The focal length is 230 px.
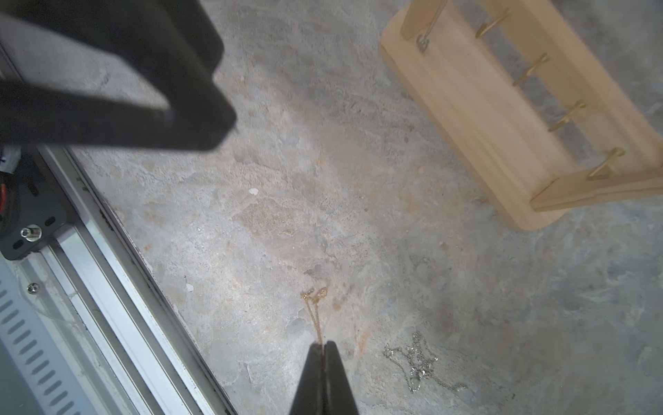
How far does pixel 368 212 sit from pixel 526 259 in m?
0.170

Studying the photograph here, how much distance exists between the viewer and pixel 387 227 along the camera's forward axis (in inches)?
9.56

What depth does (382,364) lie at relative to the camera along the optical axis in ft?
0.758

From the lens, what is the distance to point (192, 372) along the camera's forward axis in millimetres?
230

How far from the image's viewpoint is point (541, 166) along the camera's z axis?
236 millimetres

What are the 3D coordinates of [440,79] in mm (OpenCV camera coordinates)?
(124, -137, 242)

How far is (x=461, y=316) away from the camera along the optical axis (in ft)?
0.774

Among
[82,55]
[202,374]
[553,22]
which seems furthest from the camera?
[82,55]

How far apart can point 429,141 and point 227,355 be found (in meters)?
0.293

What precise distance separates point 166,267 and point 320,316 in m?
0.164

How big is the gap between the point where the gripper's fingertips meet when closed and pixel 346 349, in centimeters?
15.5

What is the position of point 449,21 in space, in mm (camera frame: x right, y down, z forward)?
(136, -195, 245)

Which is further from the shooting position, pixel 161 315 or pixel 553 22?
pixel 161 315

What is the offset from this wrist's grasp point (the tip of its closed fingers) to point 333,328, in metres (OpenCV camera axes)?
(0.012, 0.051, 0.138)

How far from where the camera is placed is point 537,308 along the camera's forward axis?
0.237 meters

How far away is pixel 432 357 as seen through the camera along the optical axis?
0.761 feet

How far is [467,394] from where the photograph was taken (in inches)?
9.02

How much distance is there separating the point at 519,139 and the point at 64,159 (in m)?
0.479

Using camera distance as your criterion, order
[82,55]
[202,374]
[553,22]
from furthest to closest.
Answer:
[82,55] > [202,374] > [553,22]

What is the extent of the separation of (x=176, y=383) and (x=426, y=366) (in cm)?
24.8

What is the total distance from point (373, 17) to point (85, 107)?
298mm

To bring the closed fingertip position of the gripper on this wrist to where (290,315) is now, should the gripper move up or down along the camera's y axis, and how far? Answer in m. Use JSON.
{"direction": "down", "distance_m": 0.039}

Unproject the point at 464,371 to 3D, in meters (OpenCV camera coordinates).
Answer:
(0.144, 0.141, 0.231)

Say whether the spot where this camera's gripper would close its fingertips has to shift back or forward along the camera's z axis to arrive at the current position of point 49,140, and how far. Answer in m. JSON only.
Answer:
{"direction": "back", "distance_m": 0.032}

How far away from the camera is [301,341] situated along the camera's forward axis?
232 millimetres
